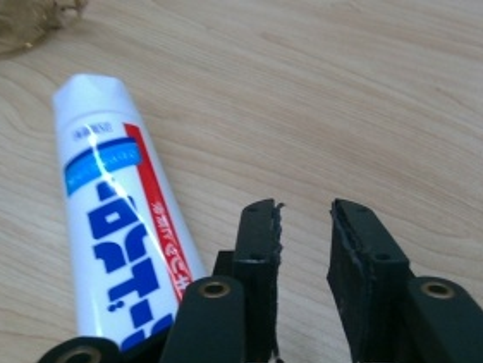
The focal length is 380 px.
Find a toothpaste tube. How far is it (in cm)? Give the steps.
Location: (138, 264)
Opposite edges: (67, 216), (176, 204)
Size in pixels = sqrt((176 - 67)^2 + (216 - 204)^2) = 110 px
True size: about 4.1 cm
Distance from the camera = focal length * true size / size in pixels = 380 * 4.1 / 110 = 14.2 cm
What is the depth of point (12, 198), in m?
0.178
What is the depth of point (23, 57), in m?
0.231
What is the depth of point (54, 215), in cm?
17.4
